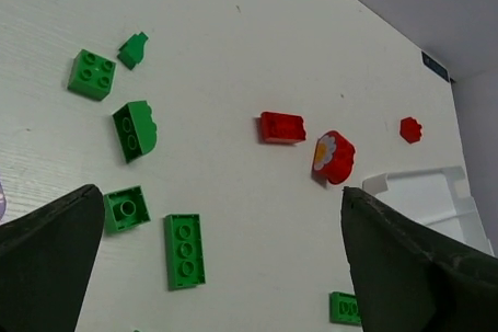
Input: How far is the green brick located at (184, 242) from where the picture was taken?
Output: 38.6 cm
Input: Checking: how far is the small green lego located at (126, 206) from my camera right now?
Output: 36.0 cm
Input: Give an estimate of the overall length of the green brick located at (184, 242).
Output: 6.4 cm
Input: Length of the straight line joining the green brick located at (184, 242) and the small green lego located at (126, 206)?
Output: 6.4 cm
